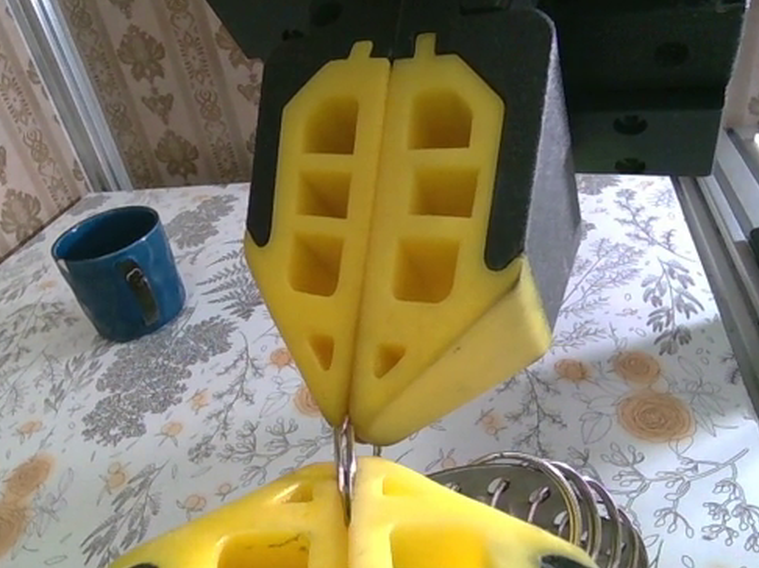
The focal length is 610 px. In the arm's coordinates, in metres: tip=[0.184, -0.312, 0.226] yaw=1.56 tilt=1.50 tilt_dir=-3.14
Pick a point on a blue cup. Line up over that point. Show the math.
Blue cup: pixel (119, 269)
Spot straight below the gripper: below the image
Gap right in the image ≈ -0.201 m
Gap up in the image ≈ 0.338 m
Image right, in the arm's axes = (cos(yaw), sin(yaw)) = (cos(1.56), sin(1.56)) = (0.011, 1.000)
Image up, in the arm's axes = (-sin(yaw), cos(yaw)) = (-1.000, 0.011)
Move = gap right · image right + gap up · image up = -0.201 · (0.011, 1.000) + 0.338 · (-1.000, 0.011) = (-0.340, -0.197) m
Target = tip + move = (0.184, -0.312) + (-0.340, -0.197) = (-0.156, -0.509) m
Length of the move = √((-0.340)² + (-0.197)²) = 0.393 m
Lined up before moving (within 0.02 m)? 0.393 ≥ 0.02, so no
